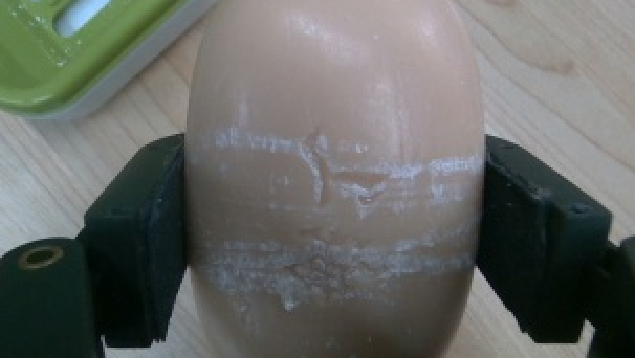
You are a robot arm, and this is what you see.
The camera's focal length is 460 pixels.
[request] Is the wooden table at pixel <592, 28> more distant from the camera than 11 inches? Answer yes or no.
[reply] no
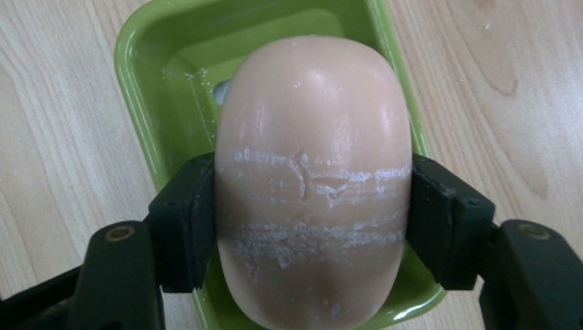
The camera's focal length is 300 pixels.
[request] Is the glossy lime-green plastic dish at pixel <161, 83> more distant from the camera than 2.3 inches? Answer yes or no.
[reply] yes
